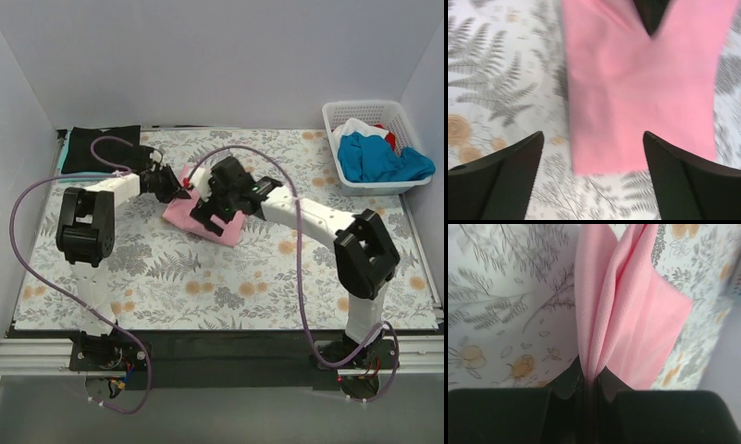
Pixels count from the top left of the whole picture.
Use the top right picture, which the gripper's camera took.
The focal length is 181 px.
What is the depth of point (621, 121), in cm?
25.1
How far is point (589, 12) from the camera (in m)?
0.226
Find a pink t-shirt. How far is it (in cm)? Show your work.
Pixel: (640, 82)
Edge pixels: (569, 87), (714, 87)
Size in pixels = 714 − 569 = 145 px
True size ≈ 21.1 cm
Depth = focal length × true size / size in pixels = 181 × 21.1 / 145 = 26.3 cm
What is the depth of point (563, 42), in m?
0.227
